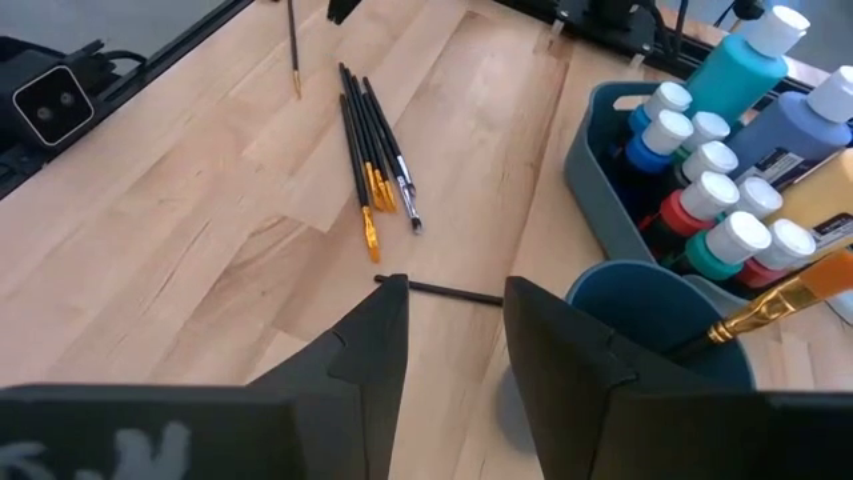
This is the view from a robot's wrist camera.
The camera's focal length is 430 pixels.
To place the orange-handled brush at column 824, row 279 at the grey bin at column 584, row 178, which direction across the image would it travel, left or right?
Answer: Left
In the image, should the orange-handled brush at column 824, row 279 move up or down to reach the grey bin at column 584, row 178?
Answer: Up
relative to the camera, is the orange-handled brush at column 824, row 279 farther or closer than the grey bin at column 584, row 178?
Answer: Closer
